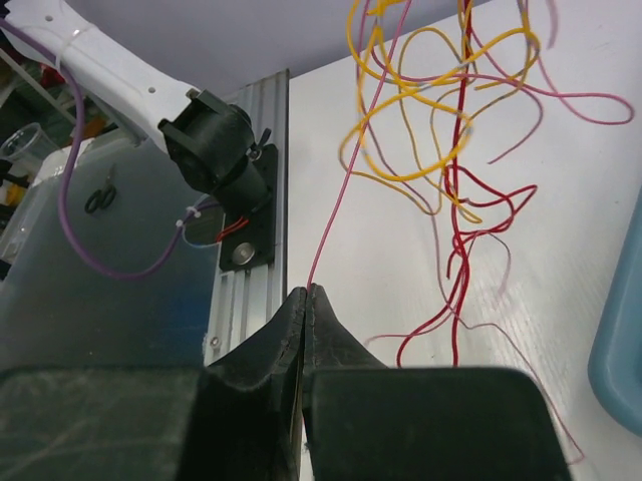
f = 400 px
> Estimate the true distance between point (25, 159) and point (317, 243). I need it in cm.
58.6
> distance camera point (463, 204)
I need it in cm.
39.8
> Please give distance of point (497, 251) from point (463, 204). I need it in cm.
6.3
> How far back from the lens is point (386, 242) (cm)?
40.9
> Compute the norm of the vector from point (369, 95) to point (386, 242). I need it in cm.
25.2
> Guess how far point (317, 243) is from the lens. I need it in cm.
44.3
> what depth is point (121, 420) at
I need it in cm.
3.1
